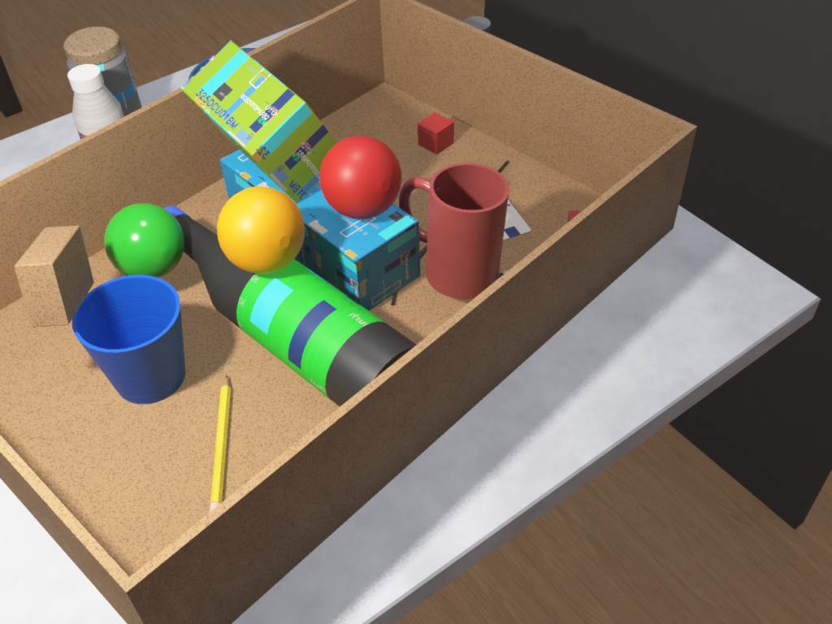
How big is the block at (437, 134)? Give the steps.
Real size ≈ 4.5 cm
Opposite edges: (417, 124), (454, 142)
Size in pixels = √((454 − 417)² + (142 − 124)²) = 41 px
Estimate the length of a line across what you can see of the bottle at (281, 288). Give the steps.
Real size ≈ 7.3 cm
Opposite edges: (249, 335), (299, 263)
Size in pixels = √((299 − 249)² + (335 − 263)²) = 88 px
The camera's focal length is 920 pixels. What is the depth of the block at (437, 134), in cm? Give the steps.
Depth = focal length × real size / size in pixels = 920 × 4.5 / 41 = 101.0 cm
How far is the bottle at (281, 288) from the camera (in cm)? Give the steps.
Depth = focal length × real size / size in pixels = 920 × 7.3 / 88 = 76.3 cm
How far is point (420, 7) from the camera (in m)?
0.971
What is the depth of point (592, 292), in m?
0.826
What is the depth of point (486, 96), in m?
0.975
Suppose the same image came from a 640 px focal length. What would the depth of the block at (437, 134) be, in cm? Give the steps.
Depth = focal length × real size / size in pixels = 640 × 4.5 / 41 = 70.2 cm
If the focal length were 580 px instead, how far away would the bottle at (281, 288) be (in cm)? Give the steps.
Depth = focal length × real size / size in pixels = 580 × 7.3 / 88 = 48.1 cm
